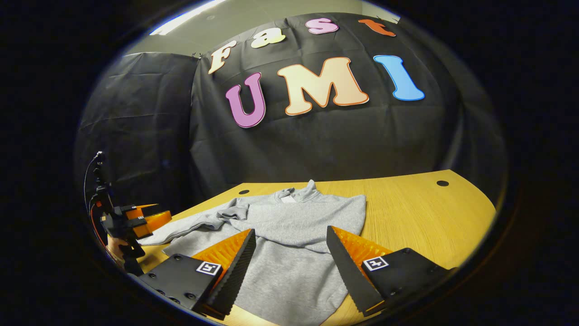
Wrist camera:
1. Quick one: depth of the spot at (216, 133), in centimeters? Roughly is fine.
80 centimeters
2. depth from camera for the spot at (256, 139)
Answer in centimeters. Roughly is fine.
71 centimeters
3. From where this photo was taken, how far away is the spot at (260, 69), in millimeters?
592 millimeters
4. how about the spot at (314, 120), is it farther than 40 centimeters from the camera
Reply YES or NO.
YES
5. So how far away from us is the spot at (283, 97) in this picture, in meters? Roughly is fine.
0.60 meters
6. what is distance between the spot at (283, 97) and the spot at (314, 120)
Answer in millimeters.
191 millimeters
